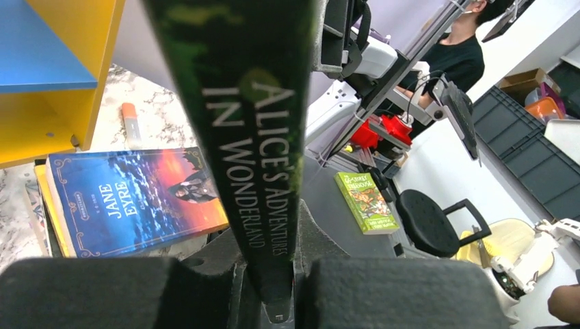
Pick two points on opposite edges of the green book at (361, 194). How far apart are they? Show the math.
Actual size ~ 20.4 cm
Endpoints: (350, 172), (383, 233)
Size in the image = sqrt((383 - 350)**2 + (233 - 172)**2) = 69 px
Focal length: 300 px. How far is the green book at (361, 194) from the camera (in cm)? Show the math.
Depth = focal length * actual size / size in the image = 300 * 20.4 / 69 = 88.7 cm
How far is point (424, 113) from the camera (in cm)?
83.3
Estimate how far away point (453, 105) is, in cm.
63.2
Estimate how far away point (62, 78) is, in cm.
38.0
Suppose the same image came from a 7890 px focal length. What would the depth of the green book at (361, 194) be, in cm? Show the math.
Depth = focal length * actual size / size in the image = 7890 * 20.4 / 69 = 2332.7 cm
